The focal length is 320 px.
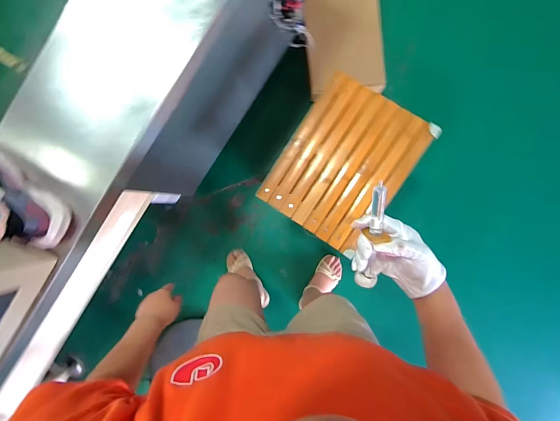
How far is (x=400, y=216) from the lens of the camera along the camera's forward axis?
2.020m

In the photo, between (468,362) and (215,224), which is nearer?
(468,362)

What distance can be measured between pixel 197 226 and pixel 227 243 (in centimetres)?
14.4

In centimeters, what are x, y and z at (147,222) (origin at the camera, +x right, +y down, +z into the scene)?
(-54.4, 4.9, 133.2)

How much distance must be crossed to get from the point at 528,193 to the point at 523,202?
0.048m

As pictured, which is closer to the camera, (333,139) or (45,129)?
(45,129)

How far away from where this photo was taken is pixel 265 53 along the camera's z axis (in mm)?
1076

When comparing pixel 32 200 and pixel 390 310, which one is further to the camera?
pixel 390 310

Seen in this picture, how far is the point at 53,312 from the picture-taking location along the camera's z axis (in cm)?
94.4

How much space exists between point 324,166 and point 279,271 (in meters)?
0.634

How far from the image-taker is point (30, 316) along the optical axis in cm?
58.9

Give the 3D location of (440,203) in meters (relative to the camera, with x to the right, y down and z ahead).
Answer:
(0.936, -0.039, 1.892)

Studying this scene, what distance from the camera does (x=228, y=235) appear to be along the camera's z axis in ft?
4.474

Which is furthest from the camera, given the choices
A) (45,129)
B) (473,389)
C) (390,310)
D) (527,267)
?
(527,267)

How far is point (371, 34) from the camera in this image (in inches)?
42.85

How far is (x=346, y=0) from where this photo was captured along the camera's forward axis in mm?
1062

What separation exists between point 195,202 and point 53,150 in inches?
28.99

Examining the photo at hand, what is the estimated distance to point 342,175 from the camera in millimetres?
793

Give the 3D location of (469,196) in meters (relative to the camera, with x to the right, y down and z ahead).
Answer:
(1.018, -0.073, 1.748)

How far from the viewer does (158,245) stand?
136.4cm

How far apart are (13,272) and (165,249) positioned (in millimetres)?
851

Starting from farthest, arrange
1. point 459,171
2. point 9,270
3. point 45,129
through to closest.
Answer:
point 459,171, point 45,129, point 9,270

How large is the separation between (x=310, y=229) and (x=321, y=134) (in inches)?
9.22
